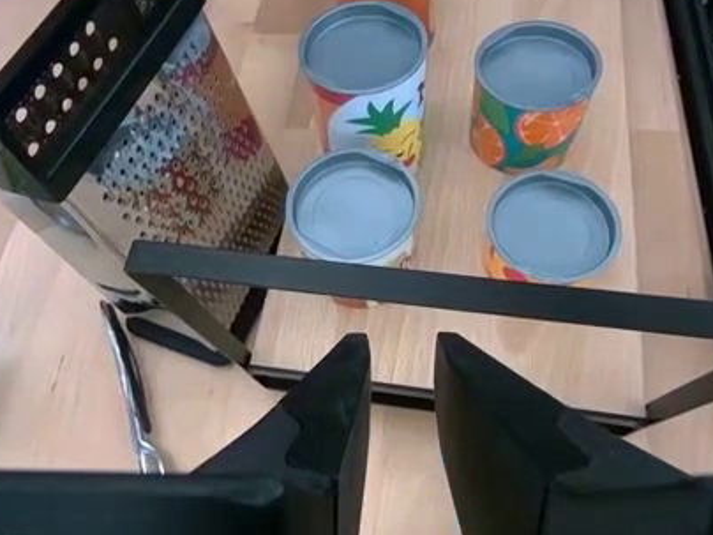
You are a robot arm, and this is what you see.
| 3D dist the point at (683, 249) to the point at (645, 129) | 94mm. |
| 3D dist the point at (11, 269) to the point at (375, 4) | 305mm. |
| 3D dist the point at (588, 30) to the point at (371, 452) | 307mm. |
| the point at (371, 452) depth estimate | 320mm. |
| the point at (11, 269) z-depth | 394mm. |
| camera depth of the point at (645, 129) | 400mm. |
